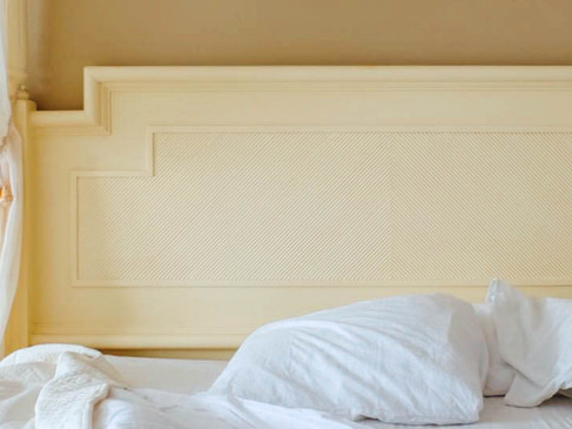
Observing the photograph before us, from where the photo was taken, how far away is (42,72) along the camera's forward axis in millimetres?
2744

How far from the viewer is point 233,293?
2.63 metres

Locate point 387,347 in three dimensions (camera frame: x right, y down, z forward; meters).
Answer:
(0.24, 0.31, 2.07)

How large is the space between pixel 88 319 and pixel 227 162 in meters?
0.62

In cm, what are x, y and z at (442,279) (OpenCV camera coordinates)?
(46, 19, 257)

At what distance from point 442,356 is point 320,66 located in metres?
0.99

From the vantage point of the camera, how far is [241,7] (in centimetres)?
266

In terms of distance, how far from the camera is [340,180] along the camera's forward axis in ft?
8.48

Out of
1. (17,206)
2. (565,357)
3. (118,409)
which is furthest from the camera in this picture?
(17,206)

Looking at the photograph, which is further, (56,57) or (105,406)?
(56,57)

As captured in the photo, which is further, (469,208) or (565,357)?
(469,208)

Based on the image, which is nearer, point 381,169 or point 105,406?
point 105,406

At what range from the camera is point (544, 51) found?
2589mm

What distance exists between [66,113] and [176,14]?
17.2 inches

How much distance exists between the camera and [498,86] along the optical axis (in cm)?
253

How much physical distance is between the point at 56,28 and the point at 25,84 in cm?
20

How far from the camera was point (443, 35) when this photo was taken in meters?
2.61

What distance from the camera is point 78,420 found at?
1.59 m

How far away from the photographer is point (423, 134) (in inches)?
101

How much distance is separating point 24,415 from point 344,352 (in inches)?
27.9

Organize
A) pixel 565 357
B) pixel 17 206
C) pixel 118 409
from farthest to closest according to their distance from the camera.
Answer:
pixel 17 206 → pixel 565 357 → pixel 118 409

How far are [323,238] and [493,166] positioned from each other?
0.54 metres

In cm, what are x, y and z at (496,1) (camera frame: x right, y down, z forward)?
(64, -64, 260)
